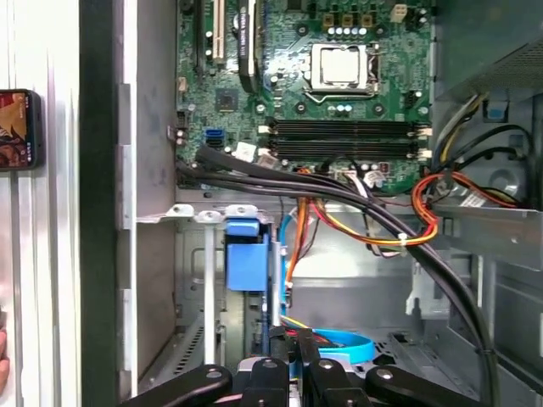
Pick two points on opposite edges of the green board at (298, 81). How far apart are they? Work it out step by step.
True span ≈ 24.2 cm
Endpoints: (179, 81), (430, 81)
Apparent span = 430 - 179 = 251 px
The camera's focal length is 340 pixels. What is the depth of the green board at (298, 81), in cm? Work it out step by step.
Distance = focal length * true span / apparent span = 340 * 24.2 / 251 = 32.8 cm
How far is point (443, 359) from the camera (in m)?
0.30
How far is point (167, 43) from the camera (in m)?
0.30
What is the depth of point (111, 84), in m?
0.17
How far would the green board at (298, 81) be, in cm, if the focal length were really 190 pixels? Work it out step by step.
Distance = focal length * true span / apparent span = 190 * 24.2 / 251 = 18.3 cm
